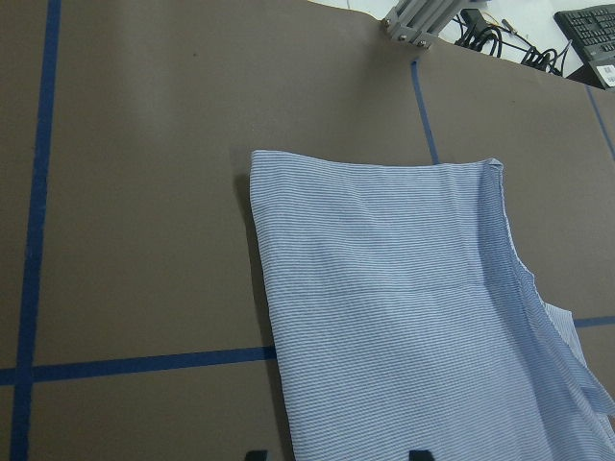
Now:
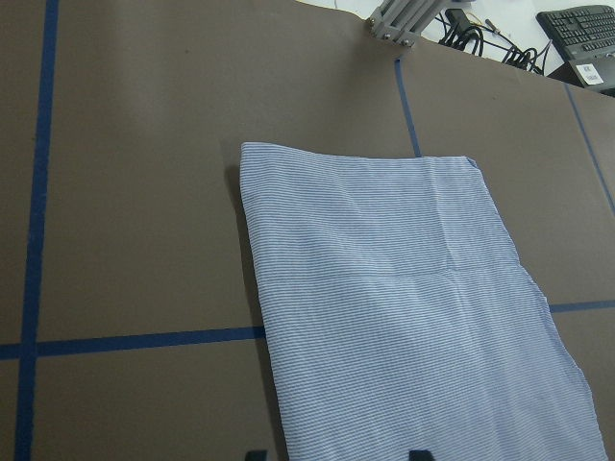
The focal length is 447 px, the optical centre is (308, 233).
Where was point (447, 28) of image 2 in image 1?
[464, 29]
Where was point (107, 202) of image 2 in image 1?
[109, 214]
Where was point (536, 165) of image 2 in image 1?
[558, 172]
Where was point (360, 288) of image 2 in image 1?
[377, 305]
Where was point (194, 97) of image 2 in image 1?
[202, 102]
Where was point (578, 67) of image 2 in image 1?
[599, 68]
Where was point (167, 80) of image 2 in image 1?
[174, 84]
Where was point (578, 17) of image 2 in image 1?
[597, 17]
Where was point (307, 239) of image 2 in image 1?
[321, 252]
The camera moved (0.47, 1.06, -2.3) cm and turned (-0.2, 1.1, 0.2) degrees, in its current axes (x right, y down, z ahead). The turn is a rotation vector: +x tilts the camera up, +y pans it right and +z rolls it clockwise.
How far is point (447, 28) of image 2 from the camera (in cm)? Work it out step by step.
In image 1: (464, 29)
Lens distortion: small
With the camera's turn undone = (464, 29) rotated by (0.2, -1.1, -0.2) degrees = (454, 28)
Parallax in x = 454 - 447 = 7 px, too small to triangulate
Depth ≈ 87.6 cm
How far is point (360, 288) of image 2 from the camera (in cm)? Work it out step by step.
In image 1: (377, 305)
Lens distortion: small
With the camera's turn undone = (377, 305) rotated by (0.2, -1.1, -0.2) degrees = (368, 303)
Parallax in y = 303 - 288 = 15 px
Pixels from centre = 303 - 233 = 70 px
Depth = (focal length × move down - pixels from centre × move ahead) / parallax = (447 × 1.06 - 70 × (-2.3)) / 15 = (473.82 - (-161)) / 15 = 634.82 / 15 = 42.3 cm
